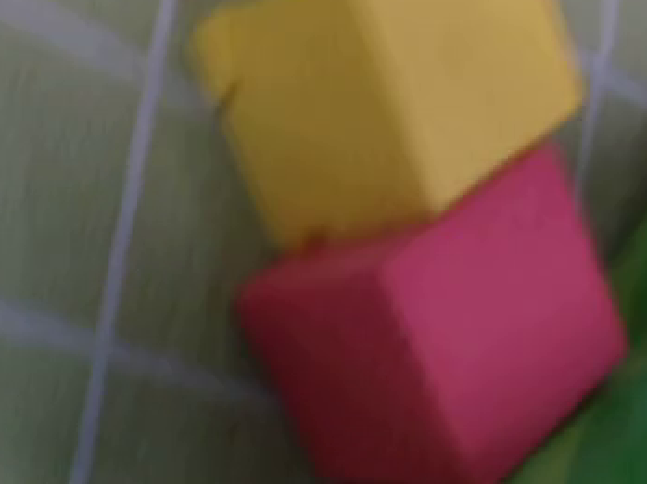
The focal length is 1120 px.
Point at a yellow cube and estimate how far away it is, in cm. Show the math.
Location: (379, 82)
Endpoints: (235, 151), (558, 9)
Apparent size = √((558 - 235)² + (151 - 9)²) = 353 px
Actual size ≈ 5.0 cm
Depth = focal length · actual size / apparent size = 1120 · 5.0 / 353 = 15.9 cm
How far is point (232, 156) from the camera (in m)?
0.174
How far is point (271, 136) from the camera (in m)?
0.166
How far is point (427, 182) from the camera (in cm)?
14.9
